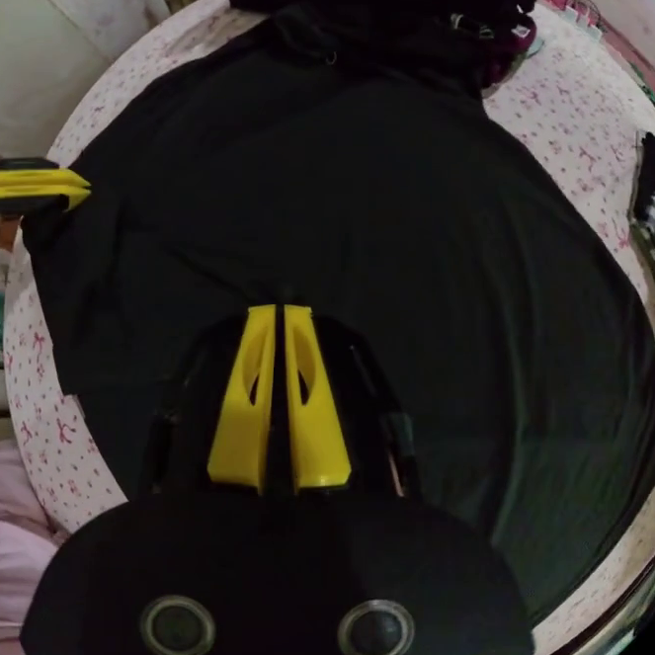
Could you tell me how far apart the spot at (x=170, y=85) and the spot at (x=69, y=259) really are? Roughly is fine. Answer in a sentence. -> The straight-line distance between the spot at (x=170, y=85) and the spot at (x=69, y=259) is 25 centimetres.
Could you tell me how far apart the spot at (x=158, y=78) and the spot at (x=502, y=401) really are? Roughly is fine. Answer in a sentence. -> The straight-line distance between the spot at (x=158, y=78) and the spot at (x=502, y=401) is 51 centimetres.
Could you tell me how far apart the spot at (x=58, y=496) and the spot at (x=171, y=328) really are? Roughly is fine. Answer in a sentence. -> The straight-line distance between the spot at (x=58, y=496) and the spot at (x=171, y=328) is 28 centimetres.
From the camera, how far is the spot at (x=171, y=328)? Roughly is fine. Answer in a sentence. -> The camera is separated from the spot at (x=171, y=328) by 20 centimetres.
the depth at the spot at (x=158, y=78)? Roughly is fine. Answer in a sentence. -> The depth at the spot at (x=158, y=78) is 22 centimetres.
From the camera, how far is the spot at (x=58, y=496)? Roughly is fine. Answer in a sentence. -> Looking through the camera, the spot at (x=58, y=496) is about 19 centimetres away.
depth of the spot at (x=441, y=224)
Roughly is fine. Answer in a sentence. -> The distance from the camera to the spot at (x=441, y=224) is 21 centimetres.
